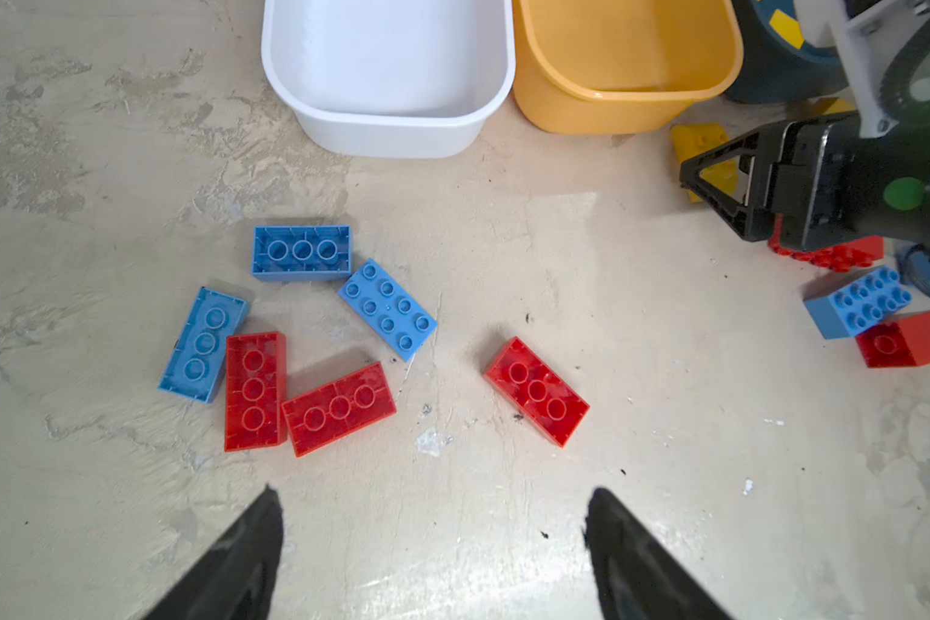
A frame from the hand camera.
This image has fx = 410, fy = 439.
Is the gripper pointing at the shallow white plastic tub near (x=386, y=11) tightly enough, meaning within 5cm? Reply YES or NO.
NO
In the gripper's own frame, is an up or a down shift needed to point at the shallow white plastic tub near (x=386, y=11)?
up
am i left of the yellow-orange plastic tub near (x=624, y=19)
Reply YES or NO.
YES
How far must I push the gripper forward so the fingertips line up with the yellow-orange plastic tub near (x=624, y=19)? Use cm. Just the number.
35.9
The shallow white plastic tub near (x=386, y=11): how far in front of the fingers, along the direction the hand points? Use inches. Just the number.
13.5
